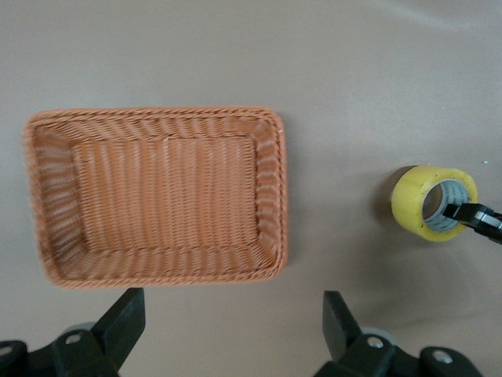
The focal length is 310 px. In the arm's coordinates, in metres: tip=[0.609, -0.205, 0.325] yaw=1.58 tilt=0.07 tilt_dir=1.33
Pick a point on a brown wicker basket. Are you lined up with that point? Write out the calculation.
Brown wicker basket: pixel (150, 195)
Where the gripper would land: (233, 210)
Error right in the picture ≈ -0.128 m
Error up in the picture ≈ 0.026 m
Picture right, in the arm's axes = (cos(yaw), sin(yaw)) = (cos(1.58), sin(1.58)) = (-0.009, 1.000)
Picture up, in the arm's axes = (-sin(yaw), cos(yaw)) = (-1.000, -0.009)
Move = error right × picture right + error up × picture up = -0.128 × (-0.009, 1.000) + 0.026 × (-1.000, -0.009) = (-0.025, -0.128) m
New position = tip + move = (0.609, -0.205) + (-0.025, -0.128) = (0.584, -0.333) m
Length of the move = √((-0.025)² + (-0.128)²) = 0.130 m
Lined up (within 0.02 m)? 0.130 ≥ 0.02, so no
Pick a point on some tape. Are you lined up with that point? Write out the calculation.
Tape: pixel (456, 186)
Where the gripper would land: (233, 210)
Error right in the picture ≈ 0.331 m
Error up in the picture ≈ 0.034 m
Picture right, in the arm's axes = (cos(yaw), sin(yaw)) = (cos(1.58), sin(1.58)) = (-0.009, 1.000)
Picture up, in the arm's axes = (-sin(yaw), cos(yaw)) = (-1.000, -0.009)
Move = error right × picture right + error up × picture up = 0.331 × (-0.009, 1.000) + 0.034 × (-1.000, -0.009) = (-0.037, 0.331) m
New position = tip + move = (0.609, -0.205) + (-0.037, 0.331) = (0.572, 0.126) m
Length of the move = √((-0.037)² + 0.331²) = 0.333 m
Lined up (within 0.02 m)? 0.333 ≥ 0.02, so no
